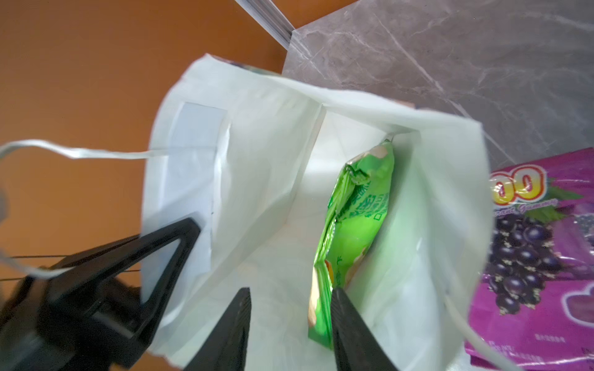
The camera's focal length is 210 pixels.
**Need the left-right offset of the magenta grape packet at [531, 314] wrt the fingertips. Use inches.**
For the magenta grape packet at [531, 314]: 7.8 in to the right.

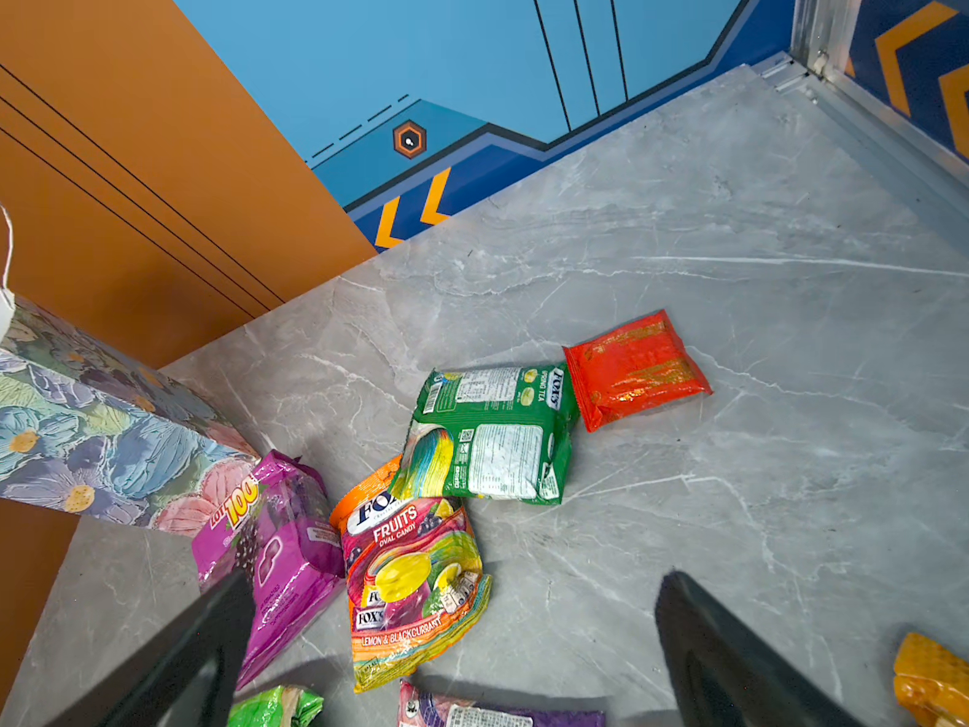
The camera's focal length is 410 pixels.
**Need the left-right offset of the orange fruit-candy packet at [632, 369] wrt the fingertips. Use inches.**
For the orange fruit-candy packet at [632, 369]: 5.8 in to the right.

